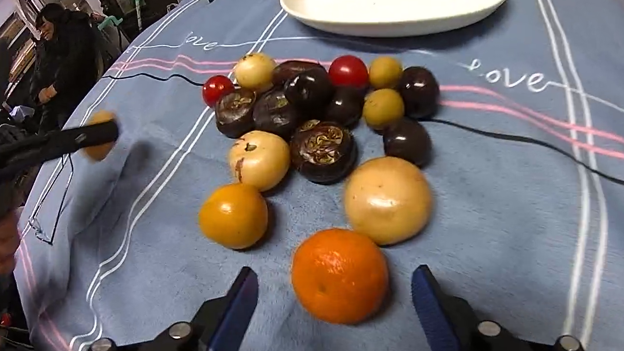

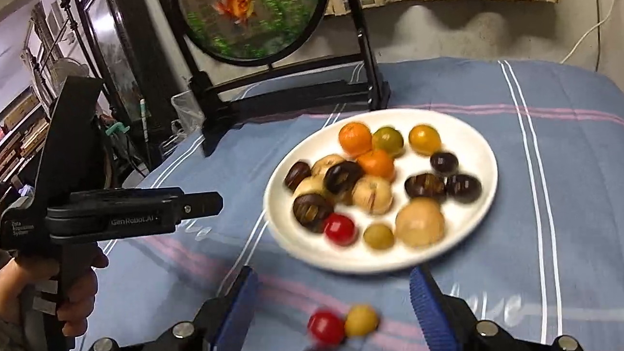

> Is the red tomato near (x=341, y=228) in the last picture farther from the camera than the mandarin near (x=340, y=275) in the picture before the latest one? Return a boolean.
true
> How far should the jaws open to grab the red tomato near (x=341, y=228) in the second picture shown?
34 millimetres
